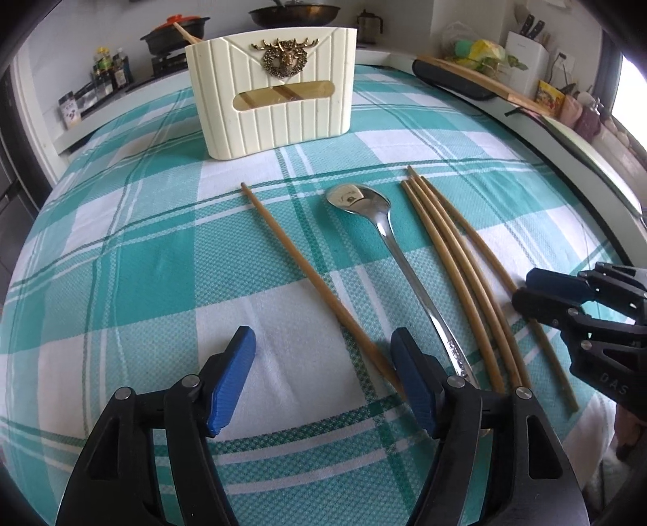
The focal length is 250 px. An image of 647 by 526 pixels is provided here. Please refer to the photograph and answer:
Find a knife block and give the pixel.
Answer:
(525, 56)

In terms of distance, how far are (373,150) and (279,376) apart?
0.22m

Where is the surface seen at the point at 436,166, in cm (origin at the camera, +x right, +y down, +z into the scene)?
(11.7, -10.4, 22.1)

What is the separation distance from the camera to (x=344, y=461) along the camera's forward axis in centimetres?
8.7

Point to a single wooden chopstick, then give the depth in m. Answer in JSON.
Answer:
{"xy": [307, 271], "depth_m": 0.144}

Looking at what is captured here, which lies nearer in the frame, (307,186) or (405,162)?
(307,186)

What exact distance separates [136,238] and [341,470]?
0.21m

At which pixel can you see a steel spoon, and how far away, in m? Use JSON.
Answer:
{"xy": [387, 239], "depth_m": 0.148}

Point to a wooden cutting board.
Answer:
(495,85)

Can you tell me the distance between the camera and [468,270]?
14.2 cm

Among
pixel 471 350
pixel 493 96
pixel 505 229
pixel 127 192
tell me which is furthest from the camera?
pixel 493 96

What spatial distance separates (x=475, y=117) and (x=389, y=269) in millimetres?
435

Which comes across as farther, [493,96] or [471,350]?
[493,96]

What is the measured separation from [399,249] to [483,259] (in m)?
0.07

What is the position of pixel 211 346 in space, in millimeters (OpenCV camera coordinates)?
(-58, 42, 119)

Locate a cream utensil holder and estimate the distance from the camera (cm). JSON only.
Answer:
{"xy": [275, 93], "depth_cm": 18.3}

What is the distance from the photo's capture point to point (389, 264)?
150mm

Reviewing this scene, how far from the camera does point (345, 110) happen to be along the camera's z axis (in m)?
0.23

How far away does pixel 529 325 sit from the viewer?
0.12 metres

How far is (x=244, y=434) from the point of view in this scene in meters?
0.09

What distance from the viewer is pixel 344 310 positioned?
0.13 m

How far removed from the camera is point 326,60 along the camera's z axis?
0.17m
